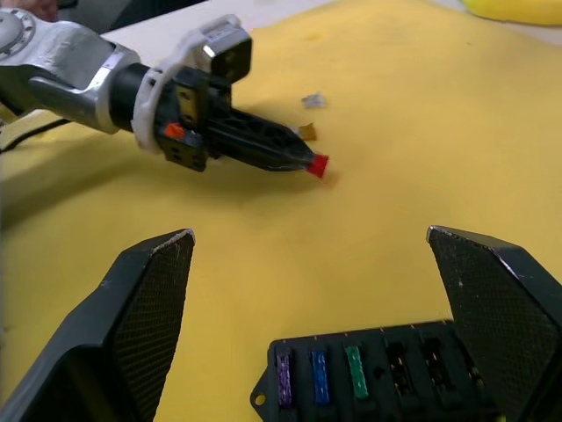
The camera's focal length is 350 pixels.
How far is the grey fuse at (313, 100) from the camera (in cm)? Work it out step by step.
Physical span ~ 2.0 cm
Endpoints: (303, 104), (323, 98)
Apparent span = sqrt((323 - 303)**2 + (104 - 98)**2) = 21 px
Distance = focal length * physical span / apparent span = 350 * 2.0 / 21 = 33.3 cm
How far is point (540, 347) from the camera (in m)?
0.061
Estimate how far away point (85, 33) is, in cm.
23.1
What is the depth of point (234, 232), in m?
0.223
